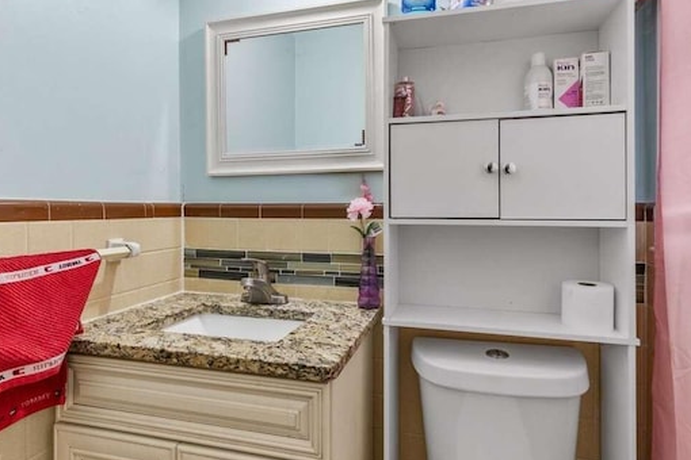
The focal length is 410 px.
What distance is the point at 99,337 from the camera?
99 cm

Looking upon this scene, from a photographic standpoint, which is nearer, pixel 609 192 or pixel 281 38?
pixel 609 192

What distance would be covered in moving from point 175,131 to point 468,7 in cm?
104

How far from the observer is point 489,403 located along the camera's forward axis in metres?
1.02

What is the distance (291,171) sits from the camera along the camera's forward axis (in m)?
1.37

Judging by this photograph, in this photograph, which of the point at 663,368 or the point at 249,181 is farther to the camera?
the point at 249,181

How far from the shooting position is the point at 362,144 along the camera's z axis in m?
1.30

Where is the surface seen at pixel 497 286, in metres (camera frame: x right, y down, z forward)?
(0.45, 0.16, 1.21)

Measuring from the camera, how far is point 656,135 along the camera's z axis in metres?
1.07

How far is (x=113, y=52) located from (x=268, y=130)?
502 mm

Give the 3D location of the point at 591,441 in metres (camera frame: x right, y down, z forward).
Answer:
(0.69, 0.59, 1.18)

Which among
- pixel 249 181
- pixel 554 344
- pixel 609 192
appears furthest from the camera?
pixel 249 181

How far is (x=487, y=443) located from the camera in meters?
1.03

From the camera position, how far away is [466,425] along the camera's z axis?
1.04m

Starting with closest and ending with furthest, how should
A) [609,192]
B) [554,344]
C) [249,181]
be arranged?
[609,192], [554,344], [249,181]

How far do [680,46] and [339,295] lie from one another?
3.51 feet

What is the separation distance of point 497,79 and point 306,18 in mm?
645

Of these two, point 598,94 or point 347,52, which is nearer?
point 598,94

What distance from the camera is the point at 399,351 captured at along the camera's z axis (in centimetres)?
129

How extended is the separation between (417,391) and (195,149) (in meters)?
1.11

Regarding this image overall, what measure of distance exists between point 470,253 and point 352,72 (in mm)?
681

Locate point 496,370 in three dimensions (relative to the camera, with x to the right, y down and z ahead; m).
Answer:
(0.37, 0.34, 1.01)

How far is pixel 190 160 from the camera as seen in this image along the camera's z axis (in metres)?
1.49
